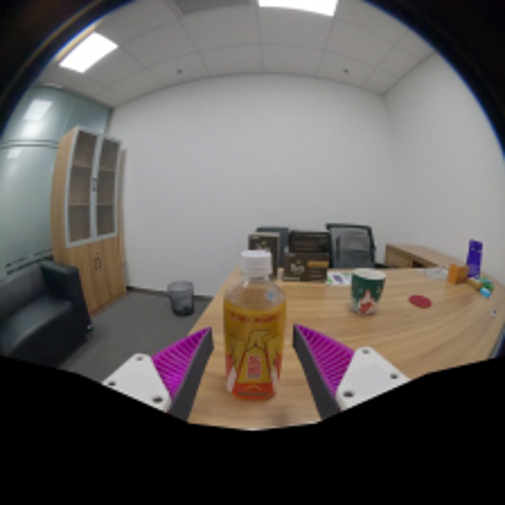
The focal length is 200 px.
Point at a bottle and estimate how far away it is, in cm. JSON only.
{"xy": [255, 309], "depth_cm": 16.8}
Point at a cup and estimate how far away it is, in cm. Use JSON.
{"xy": [366, 285], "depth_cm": 37.7}
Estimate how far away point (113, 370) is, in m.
0.814
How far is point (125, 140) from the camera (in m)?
1.676
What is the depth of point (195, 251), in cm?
189.2
